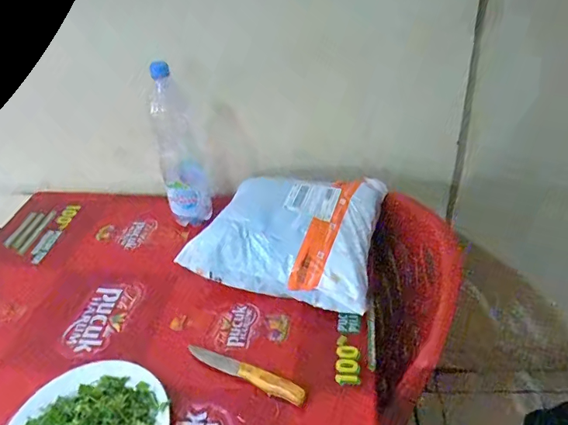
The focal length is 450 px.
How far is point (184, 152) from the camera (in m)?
0.821
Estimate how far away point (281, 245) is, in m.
0.758
